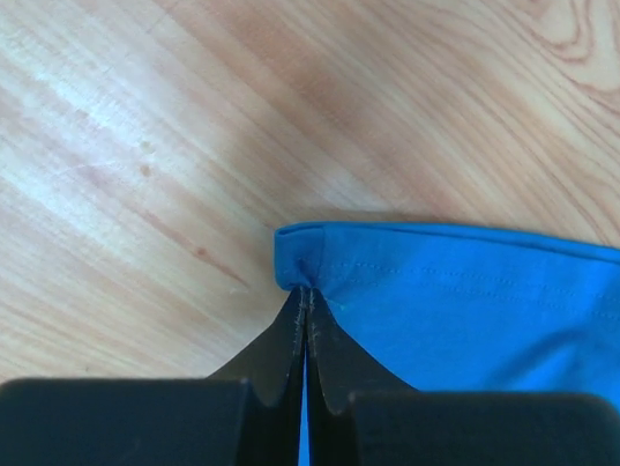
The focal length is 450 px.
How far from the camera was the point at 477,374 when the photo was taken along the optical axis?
0.575 ft

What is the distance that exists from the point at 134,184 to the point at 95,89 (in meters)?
0.027

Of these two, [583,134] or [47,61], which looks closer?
[47,61]

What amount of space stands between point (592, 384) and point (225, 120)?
183 mm

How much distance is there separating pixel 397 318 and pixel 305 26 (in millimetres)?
101

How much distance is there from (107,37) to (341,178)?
76mm

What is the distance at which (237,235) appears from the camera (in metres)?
0.141

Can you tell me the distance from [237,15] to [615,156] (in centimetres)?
13.7

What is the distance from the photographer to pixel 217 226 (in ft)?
0.455

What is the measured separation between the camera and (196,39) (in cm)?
12.3

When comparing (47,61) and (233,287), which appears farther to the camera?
(233,287)

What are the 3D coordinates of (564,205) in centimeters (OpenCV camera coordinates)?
(9.1, -1.0, 16.0)

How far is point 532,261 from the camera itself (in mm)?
165

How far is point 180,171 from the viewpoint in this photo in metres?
0.132

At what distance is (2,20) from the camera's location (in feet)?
0.370

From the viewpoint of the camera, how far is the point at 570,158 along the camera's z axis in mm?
156

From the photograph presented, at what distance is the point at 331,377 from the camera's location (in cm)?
7.9

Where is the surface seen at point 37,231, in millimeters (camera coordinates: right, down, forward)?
(-79, 0, 129)

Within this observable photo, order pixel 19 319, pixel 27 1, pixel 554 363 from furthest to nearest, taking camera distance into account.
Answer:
pixel 554 363 → pixel 19 319 → pixel 27 1

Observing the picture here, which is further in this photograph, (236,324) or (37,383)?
(236,324)

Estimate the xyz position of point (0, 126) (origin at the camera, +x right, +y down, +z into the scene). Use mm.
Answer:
(-83, -28, 119)

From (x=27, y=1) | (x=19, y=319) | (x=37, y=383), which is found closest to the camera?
(x=37, y=383)
